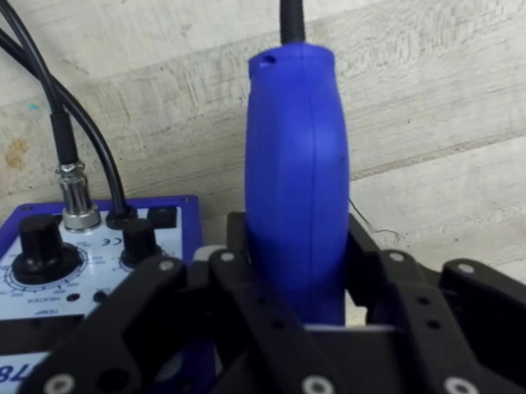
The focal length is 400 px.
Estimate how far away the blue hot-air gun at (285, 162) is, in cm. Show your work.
True span ≈ 3.4 cm
Edge pixels: (245, 162), (348, 162)
Apparent span = 348 − 245 = 103 px
Distance = focal length × true span ÷ apparent span = 400 × 3.4 ÷ 103 = 13.2 cm
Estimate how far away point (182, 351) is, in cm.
13.0
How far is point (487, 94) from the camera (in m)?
0.224
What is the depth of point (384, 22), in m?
0.203
